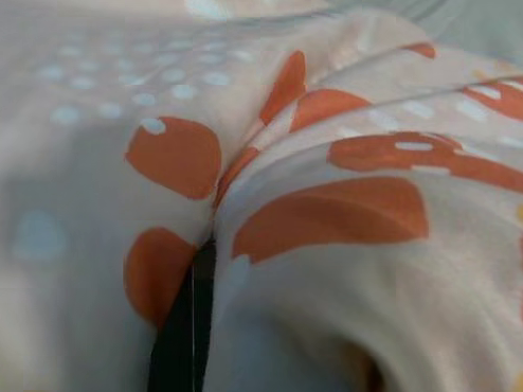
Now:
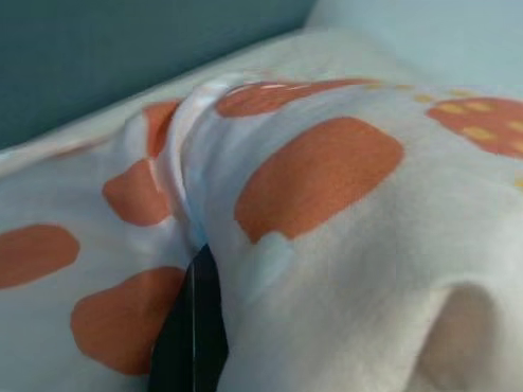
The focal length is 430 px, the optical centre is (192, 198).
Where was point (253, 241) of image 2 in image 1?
moved
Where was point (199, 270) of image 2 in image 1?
moved
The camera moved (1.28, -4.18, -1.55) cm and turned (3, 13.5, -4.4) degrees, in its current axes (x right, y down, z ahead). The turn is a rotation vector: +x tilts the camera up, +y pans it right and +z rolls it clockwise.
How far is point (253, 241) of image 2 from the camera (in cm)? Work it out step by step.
In image 1: it moved, so can't triangulate
Depth: about 6.5 cm
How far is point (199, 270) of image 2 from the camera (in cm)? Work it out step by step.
In image 1: it moved, so can't triangulate
Depth: about 7.3 cm
